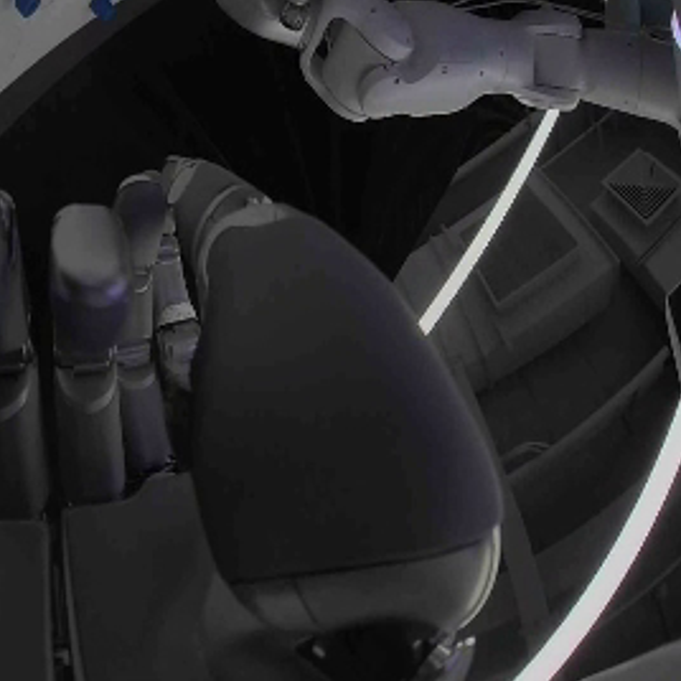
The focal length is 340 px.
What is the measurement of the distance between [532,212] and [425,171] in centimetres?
154.8

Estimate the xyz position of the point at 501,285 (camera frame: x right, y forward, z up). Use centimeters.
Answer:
(113.5, 232.7, 26.0)

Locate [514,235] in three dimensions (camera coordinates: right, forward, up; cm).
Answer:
(128.7, 235.8, 54.5)

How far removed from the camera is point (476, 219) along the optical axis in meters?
2.568

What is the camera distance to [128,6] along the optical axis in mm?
288

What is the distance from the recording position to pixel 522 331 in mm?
2197

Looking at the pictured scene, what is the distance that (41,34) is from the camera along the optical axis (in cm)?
14.7

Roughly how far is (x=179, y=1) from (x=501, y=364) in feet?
8.077

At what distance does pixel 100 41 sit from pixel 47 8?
0.784ft

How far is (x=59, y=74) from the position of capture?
0.836ft

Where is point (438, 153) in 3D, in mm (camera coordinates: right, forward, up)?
(401, 1242, 548)

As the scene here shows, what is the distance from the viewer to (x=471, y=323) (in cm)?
242.3

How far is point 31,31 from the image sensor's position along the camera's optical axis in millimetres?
131

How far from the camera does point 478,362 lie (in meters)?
2.365

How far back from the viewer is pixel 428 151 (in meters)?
1.202
